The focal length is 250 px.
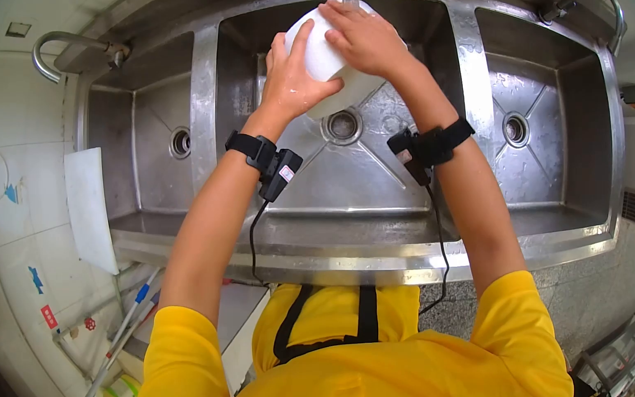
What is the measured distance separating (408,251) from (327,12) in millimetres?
418

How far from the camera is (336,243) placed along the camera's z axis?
0.493 m

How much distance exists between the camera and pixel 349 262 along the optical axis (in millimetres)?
463

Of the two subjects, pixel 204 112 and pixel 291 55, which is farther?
pixel 204 112

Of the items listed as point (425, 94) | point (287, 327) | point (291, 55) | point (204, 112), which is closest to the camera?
point (425, 94)

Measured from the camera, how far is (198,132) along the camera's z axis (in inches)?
18.73

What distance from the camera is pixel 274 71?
28.4cm

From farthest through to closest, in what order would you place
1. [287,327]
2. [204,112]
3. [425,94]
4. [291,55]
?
[204,112], [287,327], [291,55], [425,94]

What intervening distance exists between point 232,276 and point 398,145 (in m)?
0.421

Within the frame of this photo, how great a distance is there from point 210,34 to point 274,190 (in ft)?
1.353

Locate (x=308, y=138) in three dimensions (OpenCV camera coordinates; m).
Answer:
(-0.024, -0.166, 0.688)

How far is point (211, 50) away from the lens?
17.33 inches

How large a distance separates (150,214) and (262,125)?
784 millimetres

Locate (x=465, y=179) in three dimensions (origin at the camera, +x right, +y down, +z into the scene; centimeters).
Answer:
(14.8, -1.8, 22.1)

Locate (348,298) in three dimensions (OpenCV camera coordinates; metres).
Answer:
(0.057, 0.182, 0.434)

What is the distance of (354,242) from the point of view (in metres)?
0.491

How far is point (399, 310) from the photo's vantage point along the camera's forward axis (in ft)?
1.351

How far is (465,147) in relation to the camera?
0.222 m

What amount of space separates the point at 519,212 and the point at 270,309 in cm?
73.2

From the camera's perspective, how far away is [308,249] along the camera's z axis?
0.484 m

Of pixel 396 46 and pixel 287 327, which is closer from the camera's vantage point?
pixel 396 46

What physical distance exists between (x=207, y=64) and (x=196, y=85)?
0.172 ft

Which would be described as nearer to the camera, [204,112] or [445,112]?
[445,112]
